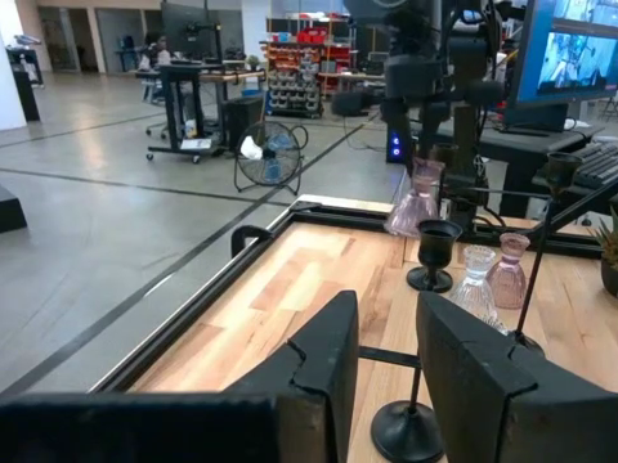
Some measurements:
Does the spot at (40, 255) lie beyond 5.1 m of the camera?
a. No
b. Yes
a
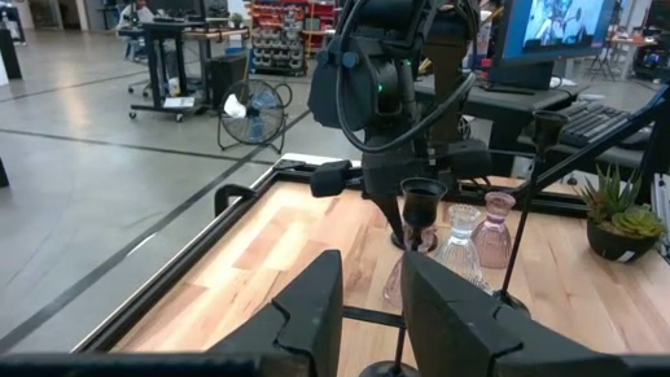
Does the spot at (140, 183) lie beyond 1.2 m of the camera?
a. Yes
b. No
a
